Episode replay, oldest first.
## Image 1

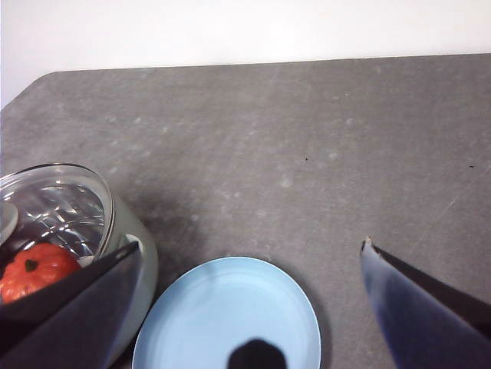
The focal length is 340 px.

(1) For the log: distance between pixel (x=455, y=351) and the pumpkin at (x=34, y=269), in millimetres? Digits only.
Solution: 402
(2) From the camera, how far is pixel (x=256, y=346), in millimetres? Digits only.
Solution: 374
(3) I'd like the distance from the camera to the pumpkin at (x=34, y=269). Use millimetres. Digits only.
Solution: 368
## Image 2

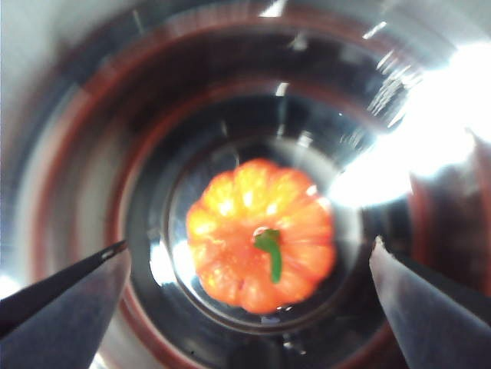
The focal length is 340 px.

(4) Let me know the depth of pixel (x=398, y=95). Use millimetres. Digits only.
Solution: 186
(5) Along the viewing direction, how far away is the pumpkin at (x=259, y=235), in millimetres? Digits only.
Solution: 160
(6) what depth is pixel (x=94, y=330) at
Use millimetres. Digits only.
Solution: 105
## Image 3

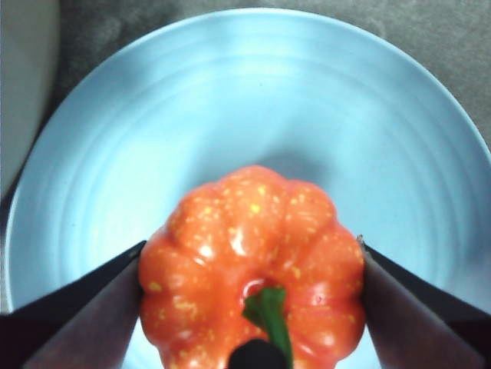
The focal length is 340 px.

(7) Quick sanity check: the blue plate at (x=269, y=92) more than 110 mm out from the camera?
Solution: yes
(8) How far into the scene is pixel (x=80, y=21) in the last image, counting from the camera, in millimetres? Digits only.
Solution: 165
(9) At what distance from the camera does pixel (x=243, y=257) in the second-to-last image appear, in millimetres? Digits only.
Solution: 161
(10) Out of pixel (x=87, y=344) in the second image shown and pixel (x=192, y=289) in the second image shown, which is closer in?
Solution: pixel (x=87, y=344) in the second image shown
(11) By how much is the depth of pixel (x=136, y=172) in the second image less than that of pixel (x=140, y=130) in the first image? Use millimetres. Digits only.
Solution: 460
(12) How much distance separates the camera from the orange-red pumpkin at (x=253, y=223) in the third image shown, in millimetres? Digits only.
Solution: 106
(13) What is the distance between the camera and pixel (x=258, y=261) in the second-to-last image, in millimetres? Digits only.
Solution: 160
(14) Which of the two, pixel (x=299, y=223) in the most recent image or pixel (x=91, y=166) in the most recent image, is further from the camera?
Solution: pixel (x=91, y=166) in the most recent image
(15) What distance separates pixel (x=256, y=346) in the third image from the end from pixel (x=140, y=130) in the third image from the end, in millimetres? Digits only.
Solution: 474
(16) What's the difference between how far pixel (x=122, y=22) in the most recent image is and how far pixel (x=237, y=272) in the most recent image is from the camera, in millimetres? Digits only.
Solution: 61
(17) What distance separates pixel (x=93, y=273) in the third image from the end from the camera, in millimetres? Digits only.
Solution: 98
